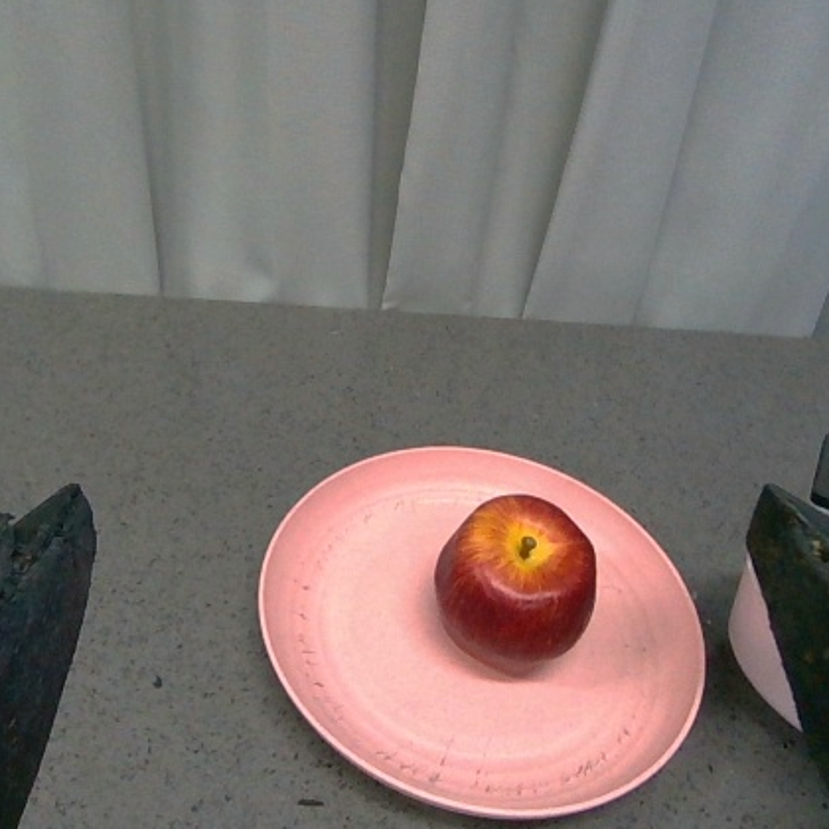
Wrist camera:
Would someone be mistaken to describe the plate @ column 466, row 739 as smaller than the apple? yes
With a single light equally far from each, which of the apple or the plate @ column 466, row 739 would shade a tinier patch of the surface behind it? the apple
